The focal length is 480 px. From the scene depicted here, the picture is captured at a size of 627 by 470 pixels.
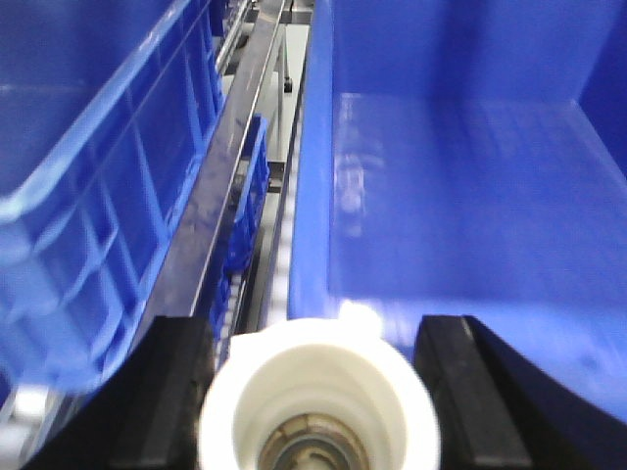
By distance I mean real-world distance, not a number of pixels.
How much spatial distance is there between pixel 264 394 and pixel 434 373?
0.035m

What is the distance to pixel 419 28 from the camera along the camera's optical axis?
1.835 ft

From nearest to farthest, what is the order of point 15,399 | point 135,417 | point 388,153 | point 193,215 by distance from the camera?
point 135,417 → point 15,399 → point 193,215 → point 388,153

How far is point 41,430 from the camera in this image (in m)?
0.332

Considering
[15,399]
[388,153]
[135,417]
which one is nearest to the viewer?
[135,417]

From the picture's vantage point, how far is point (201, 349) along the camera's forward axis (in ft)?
0.328

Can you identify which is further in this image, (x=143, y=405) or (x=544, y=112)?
(x=544, y=112)

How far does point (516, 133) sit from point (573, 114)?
0.084m

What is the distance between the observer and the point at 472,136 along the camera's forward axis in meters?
0.562

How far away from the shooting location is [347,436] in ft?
0.359

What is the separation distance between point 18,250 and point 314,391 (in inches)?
8.20

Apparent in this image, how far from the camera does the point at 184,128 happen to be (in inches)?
19.47

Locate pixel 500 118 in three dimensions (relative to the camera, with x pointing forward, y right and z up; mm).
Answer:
(585, 224, 120)

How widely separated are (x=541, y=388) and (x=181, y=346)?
6.7 cm

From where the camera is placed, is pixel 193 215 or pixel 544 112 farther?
pixel 544 112

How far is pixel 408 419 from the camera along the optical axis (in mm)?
85

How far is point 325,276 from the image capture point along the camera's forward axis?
21.1cm

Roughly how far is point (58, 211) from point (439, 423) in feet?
0.805

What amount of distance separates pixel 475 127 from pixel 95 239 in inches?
17.23

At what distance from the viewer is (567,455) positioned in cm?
6.6

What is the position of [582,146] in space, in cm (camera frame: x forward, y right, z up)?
(54.6, 30.1, 8.1)

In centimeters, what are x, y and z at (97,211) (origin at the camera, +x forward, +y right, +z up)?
(31.4, -13.8, 0.5)
